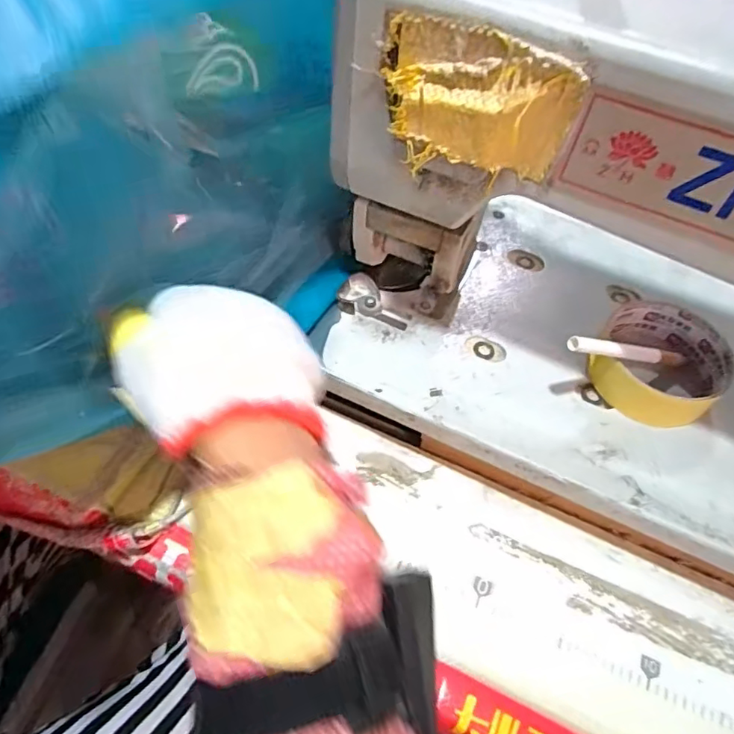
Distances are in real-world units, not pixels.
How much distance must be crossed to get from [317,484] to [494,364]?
0.206 m

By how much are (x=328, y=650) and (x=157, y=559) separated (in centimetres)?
18.0

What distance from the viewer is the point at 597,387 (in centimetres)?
36.3

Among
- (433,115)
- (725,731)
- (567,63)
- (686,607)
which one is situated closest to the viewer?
(567,63)

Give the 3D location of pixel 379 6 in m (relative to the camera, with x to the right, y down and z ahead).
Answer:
(0.005, -0.156, 0.242)

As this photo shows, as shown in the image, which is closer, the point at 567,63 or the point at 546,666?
the point at 567,63

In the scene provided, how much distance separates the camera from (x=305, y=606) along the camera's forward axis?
0.188 meters

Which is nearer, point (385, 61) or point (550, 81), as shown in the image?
point (550, 81)

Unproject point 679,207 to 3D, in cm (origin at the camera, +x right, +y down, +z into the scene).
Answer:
(13.7, -7.0, 24.6)

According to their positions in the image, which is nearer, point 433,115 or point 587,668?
point 433,115

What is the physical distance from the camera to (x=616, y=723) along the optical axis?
0.298 meters

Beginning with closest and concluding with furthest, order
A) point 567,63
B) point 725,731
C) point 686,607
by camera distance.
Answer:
point 567,63 → point 725,731 → point 686,607

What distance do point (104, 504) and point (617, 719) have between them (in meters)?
0.313

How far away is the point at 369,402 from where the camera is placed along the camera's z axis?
1.169 feet

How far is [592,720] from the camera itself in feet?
0.973

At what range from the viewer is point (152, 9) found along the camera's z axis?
0.198 meters

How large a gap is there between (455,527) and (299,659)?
0.189m

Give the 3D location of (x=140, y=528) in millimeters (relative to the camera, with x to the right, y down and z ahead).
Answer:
(-131, 93, 319)

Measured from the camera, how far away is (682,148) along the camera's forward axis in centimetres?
23.0

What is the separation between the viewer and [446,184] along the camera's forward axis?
29.1cm

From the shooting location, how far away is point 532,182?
10.52 inches

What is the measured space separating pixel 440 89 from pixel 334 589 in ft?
0.695
